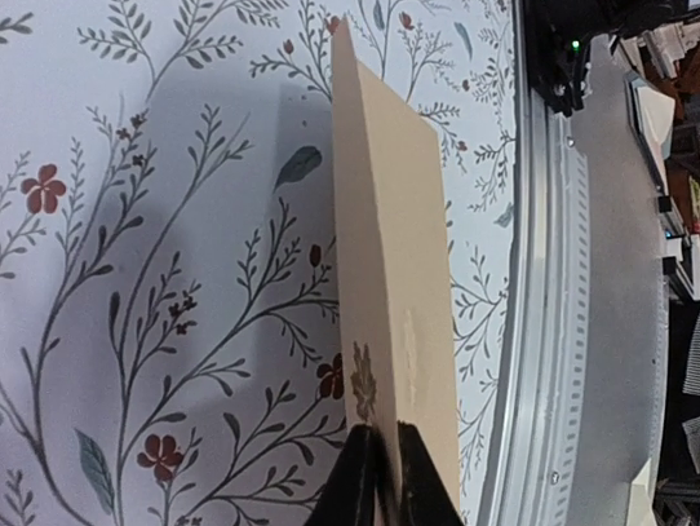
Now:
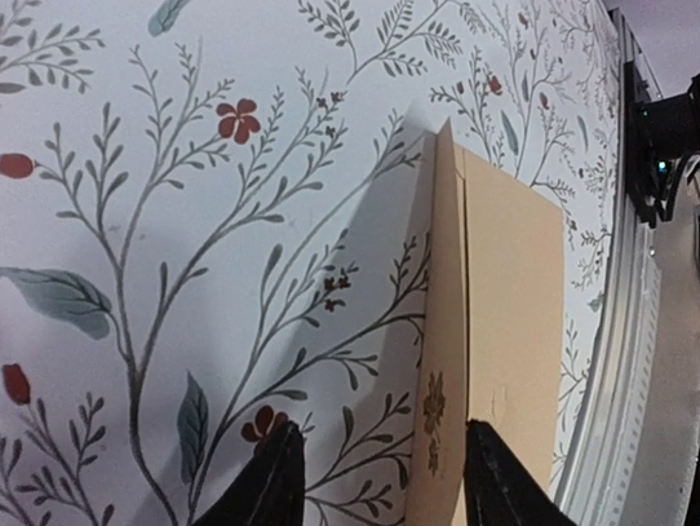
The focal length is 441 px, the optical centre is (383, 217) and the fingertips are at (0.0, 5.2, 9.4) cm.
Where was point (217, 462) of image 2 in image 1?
[127, 490]
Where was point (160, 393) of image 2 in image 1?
[61, 452]
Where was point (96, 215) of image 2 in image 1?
out of view
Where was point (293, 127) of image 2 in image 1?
[98, 172]
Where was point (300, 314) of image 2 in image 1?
[154, 347]
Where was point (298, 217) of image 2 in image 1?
[126, 260]
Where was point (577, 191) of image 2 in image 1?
[463, 107]
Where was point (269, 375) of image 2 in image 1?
[144, 408]
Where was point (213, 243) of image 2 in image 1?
[56, 314]
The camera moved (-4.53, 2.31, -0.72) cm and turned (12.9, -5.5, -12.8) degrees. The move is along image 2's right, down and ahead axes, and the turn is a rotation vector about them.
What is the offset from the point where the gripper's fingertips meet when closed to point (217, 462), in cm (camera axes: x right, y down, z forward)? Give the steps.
Match in image 1: (127, 490)
Lens distortion: too large to triangulate
Depth by eye ≈ 9.7 cm
Right of the camera ≈ -4.3 cm
Down from the camera ≈ 6.4 cm
Offset = (right, down, depth) − fingertips = (-4.3, 6.4, 9.7) − (0.0, 5.2, 9.4) = (-4.3, 1.2, 0.3) cm
Between the fingers? maybe
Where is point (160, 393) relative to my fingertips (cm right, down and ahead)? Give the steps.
Match in image 1: (61, 452)
Lens distortion: too large to triangulate
Depth by eye ≈ 9.2 cm
Right of the camera ≈ -5.4 cm
Down from the camera ≈ 4.3 cm
Offset = (right, down, depth) − fingertips = (-5.4, 4.3, 9.2) − (0.0, 5.2, 9.4) = (-5.4, -0.9, -0.2) cm
Between the fingers? no
